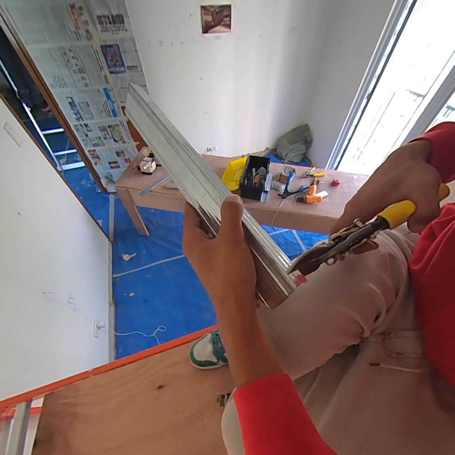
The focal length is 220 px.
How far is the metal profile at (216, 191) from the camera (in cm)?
28.3
